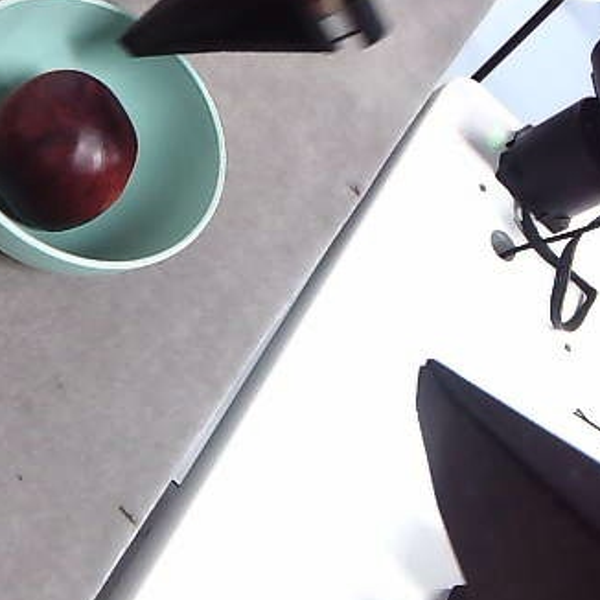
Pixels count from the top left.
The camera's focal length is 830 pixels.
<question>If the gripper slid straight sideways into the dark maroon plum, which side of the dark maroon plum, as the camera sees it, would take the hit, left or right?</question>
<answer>right</answer>
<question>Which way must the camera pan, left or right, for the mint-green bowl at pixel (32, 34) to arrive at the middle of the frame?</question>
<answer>left</answer>
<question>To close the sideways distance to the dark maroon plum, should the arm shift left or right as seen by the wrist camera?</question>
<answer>left</answer>
